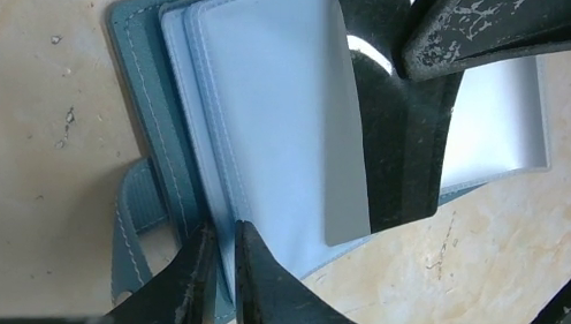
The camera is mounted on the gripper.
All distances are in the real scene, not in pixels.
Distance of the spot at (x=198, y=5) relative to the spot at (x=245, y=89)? 2.7 centimeters
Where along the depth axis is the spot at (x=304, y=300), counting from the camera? 8.9 centimeters
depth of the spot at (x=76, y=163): 12.5 centimeters
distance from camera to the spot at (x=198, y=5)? 12.7 centimeters
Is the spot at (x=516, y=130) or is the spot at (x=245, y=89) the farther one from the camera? The spot at (x=516, y=130)
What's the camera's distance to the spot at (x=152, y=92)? 12.8 centimeters
